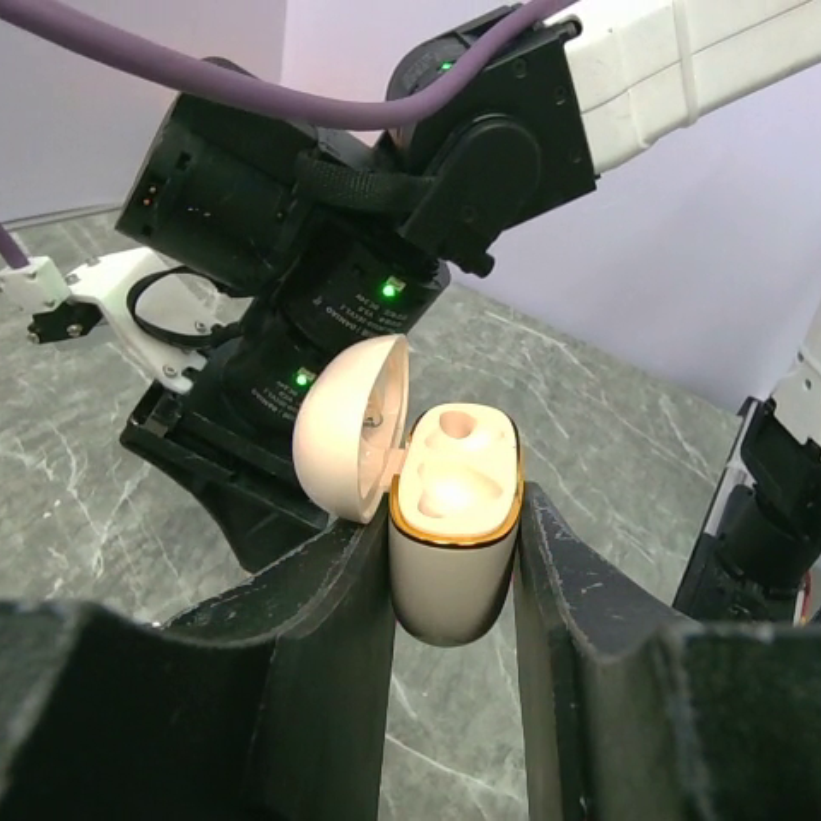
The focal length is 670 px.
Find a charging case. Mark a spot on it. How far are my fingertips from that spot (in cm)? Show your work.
Where the fingertips would meet: at (462, 494), depth ≈ 14.9 cm
Charging case: at (454, 486), depth ≈ 11.9 cm
Forward = object depth − fingertip depth = 11.9 − 14.9 = -3.0 cm
Right of the fingertips ≈ 0.0 cm
Down from the fingertips ≈ -0.5 cm
Total distance = √(forward² + right² + down²) = √((-3.0)² + 0.0² + (-0.5)²) = 3.0 cm
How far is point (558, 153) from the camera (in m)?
0.238
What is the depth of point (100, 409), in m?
0.491
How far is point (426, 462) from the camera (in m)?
0.125
